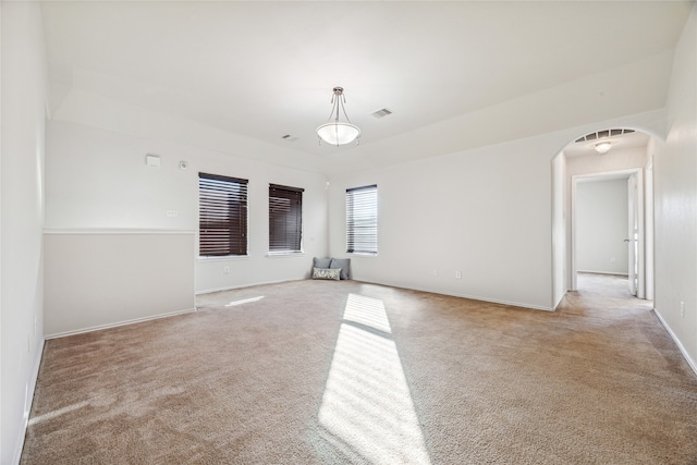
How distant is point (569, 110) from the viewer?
152 inches

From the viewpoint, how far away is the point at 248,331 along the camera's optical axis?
3.38m

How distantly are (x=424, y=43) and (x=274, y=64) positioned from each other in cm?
155

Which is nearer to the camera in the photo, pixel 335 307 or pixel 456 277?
pixel 335 307

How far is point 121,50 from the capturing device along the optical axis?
297 cm

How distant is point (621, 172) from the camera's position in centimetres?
564

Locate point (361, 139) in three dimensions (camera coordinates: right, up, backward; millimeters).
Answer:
(235, 1739, -5609)

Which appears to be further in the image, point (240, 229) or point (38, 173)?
point (240, 229)

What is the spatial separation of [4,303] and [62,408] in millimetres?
1043

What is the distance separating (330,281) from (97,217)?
426 cm

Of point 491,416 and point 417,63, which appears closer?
point 491,416

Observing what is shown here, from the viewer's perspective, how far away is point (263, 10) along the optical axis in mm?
2465

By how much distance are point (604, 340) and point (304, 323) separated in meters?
3.26

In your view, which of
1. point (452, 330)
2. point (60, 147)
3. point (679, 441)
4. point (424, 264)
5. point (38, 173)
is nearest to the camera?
point (679, 441)

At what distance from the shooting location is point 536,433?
1637 mm

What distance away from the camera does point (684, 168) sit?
271 centimetres

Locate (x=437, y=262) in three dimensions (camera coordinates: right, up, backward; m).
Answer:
(1.67, -0.57, -5.61)

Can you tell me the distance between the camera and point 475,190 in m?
5.11

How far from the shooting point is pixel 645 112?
3.59 meters

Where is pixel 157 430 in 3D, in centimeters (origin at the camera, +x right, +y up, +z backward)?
(-107, -111, -167)

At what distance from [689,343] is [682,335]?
330mm

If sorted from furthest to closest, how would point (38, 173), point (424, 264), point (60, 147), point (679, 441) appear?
point (424, 264)
point (60, 147)
point (38, 173)
point (679, 441)

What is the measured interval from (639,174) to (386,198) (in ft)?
14.9
